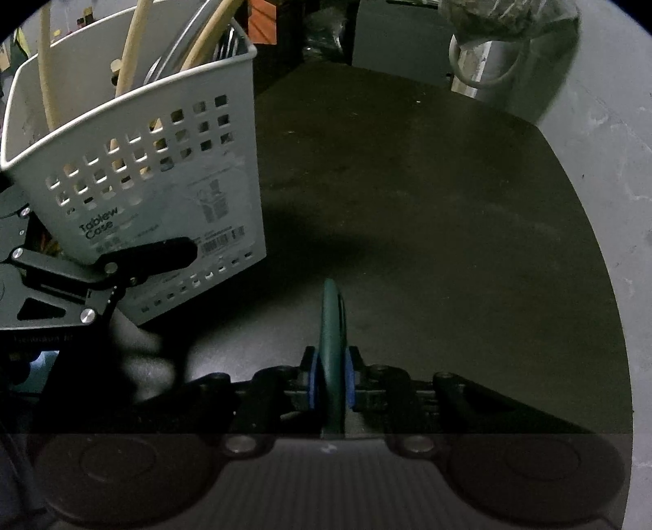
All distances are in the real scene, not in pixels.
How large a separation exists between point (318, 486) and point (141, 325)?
0.619ft

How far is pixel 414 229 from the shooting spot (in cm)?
24.0

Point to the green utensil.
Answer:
(332,326)

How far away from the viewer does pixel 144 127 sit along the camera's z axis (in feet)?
0.299

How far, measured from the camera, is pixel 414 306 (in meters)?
0.200

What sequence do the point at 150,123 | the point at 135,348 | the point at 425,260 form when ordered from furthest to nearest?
the point at 425,260, the point at 135,348, the point at 150,123

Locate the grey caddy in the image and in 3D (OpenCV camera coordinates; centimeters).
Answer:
[135,163], at (-8.1, -5.0, 9.9)

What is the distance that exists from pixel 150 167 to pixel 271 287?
0.377 feet

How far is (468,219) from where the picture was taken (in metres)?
0.253

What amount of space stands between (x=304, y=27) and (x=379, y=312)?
177.6 centimetres

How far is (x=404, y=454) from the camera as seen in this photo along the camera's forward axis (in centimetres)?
4.6

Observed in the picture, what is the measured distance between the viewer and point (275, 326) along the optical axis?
18.6 cm

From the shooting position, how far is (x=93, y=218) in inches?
4.02

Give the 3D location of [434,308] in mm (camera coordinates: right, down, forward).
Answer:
(73, 17, 200)

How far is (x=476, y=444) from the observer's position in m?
0.045

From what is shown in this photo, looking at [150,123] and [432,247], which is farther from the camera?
[432,247]

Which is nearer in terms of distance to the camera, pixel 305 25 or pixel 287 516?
pixel 287 516

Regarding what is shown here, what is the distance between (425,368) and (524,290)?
0.385ft

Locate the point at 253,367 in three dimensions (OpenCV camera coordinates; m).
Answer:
(-0.045, 0.049, 0.171)
